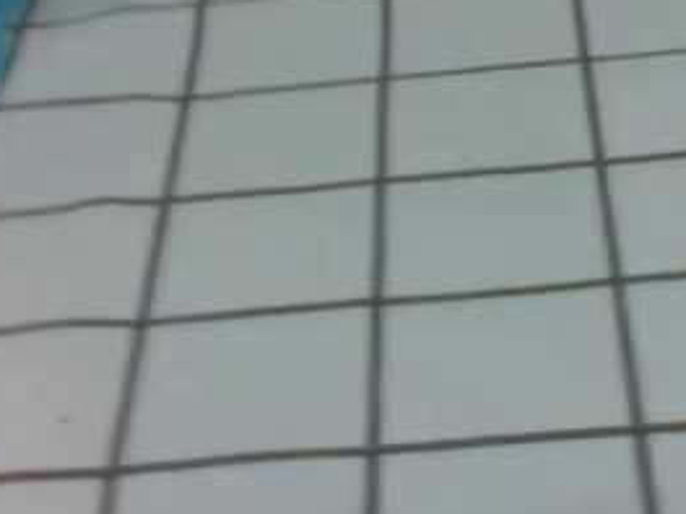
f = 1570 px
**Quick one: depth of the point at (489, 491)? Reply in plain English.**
The distance between the lens and the point at (489, 491) is 27.6 centimetres.

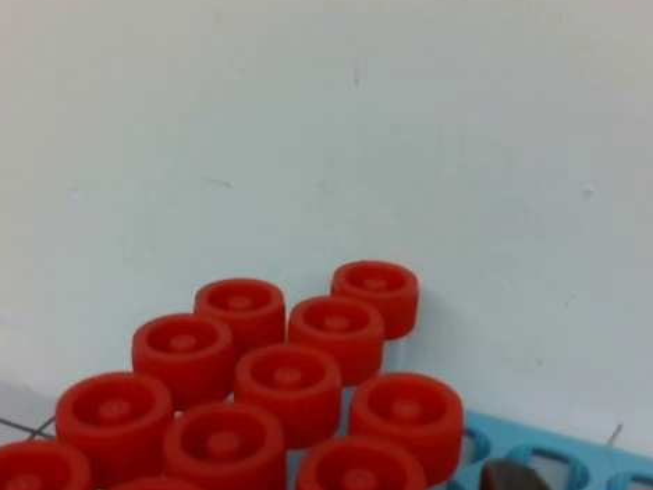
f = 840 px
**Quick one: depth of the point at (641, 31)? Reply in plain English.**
The distance between the lens and the point at (641, 31) is 23.8 centimetres.

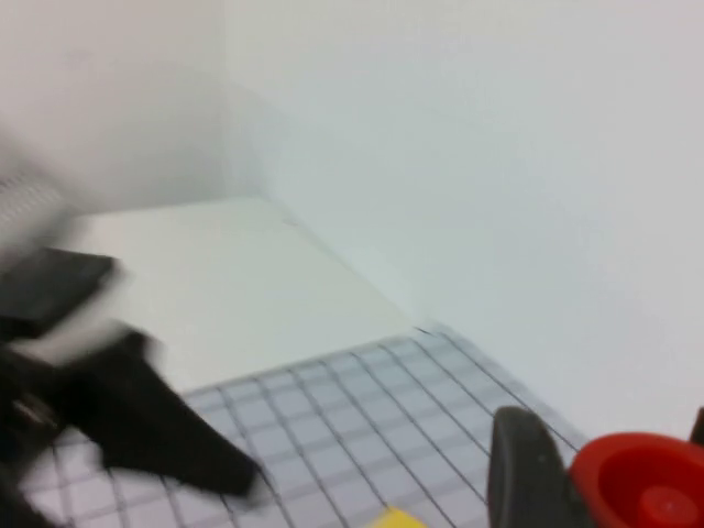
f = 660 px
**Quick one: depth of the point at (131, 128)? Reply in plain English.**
The distance between the lens and the point at (131, 128) is 108.1 centimetres.

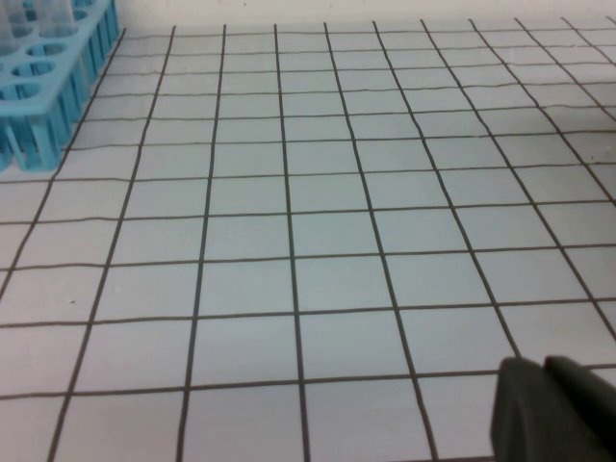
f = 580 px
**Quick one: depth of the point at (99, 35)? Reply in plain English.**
The distance between the lens and the point at (99, 35) is 46.4 centimetres.

